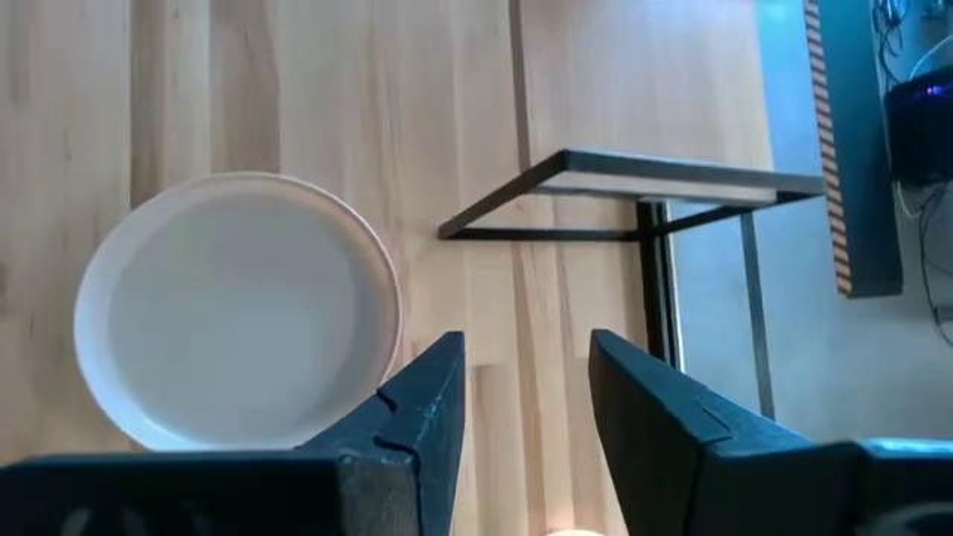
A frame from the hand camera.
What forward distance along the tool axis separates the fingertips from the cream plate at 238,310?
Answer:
0.192 metres
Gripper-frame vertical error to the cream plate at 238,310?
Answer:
0.081 metres down
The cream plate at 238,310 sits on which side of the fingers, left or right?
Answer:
Left
